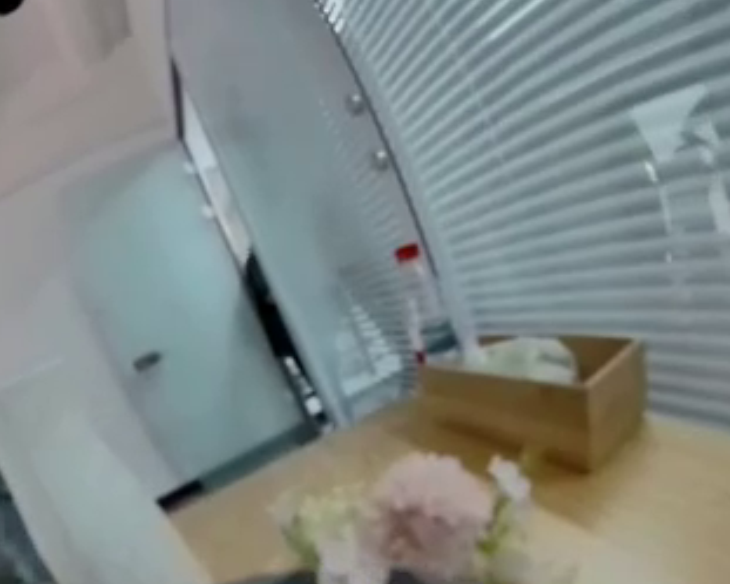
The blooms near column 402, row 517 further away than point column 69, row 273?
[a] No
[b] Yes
a
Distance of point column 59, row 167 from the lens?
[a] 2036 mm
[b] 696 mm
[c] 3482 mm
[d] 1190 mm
a
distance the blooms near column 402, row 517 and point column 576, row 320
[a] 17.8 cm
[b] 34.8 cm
b
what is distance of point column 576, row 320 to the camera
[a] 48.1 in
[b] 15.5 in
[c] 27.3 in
b
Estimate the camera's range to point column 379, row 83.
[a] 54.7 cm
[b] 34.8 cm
a
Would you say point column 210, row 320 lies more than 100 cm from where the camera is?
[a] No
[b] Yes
b
